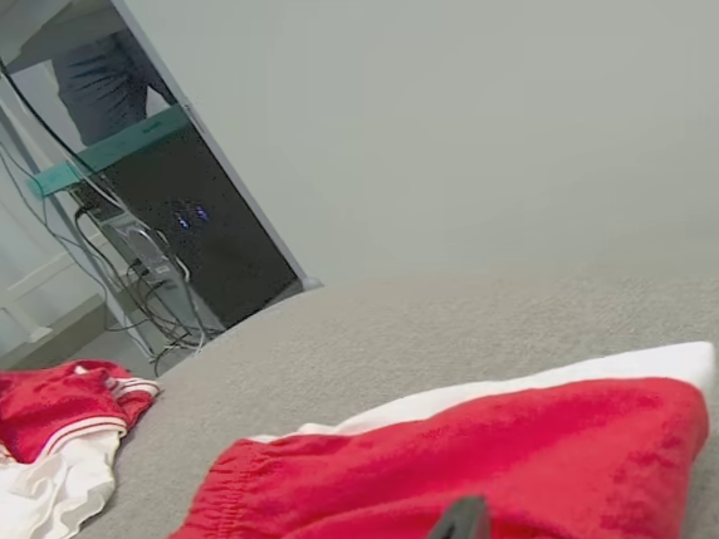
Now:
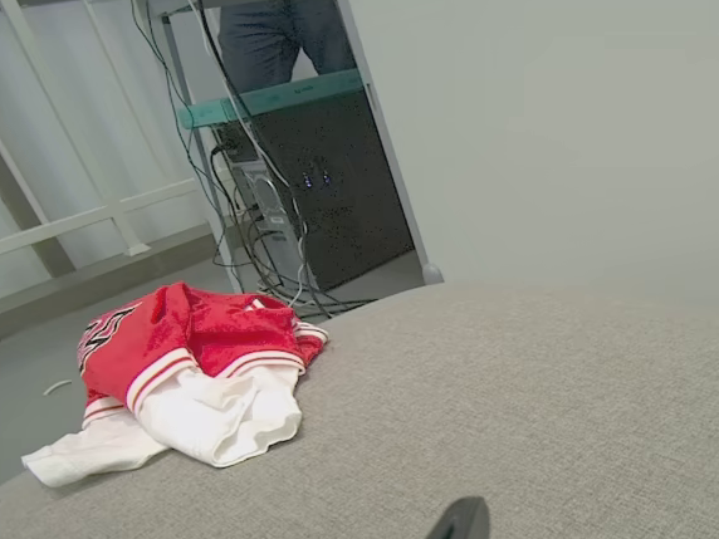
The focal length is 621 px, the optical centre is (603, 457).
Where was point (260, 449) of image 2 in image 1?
[72, 530]
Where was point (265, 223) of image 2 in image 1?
[152, 275]
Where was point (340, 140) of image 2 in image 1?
[204, 170]
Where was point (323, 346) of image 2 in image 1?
[153, 398]
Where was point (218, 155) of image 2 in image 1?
[83, 217]
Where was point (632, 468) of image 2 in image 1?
hidden
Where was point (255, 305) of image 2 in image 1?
[77, 373]
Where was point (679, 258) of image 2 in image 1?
[544, 210]
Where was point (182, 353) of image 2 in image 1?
out of view
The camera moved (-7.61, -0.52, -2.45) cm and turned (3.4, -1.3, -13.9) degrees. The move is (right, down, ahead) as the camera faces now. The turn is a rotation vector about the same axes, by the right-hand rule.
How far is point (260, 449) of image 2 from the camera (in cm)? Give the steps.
Same point in image 1: (72, 530)
Lens distortion: too large to triangulate
Depth by eye ~ 33.1 cm
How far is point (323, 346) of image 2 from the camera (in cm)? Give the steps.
Same point in image 1: (153, 398)
Lens distortion: small
Without the rotation = (153, 398) rotated by (-3.4, 1.3, 13.9) degrees = (200, 333)
Shift in x = 200 - 323 = -123 px
Pixels from centre = 200 - 603 = -403 px
Depth = (focal length * move right - pixels from centre * move ahead) / shift = (621 * (-7.61) - (-403) * (-2.45)) / (-123) = (-4725.81 - 987.35) / (-123) = -5713.16 / (-123) = 46.4 cm
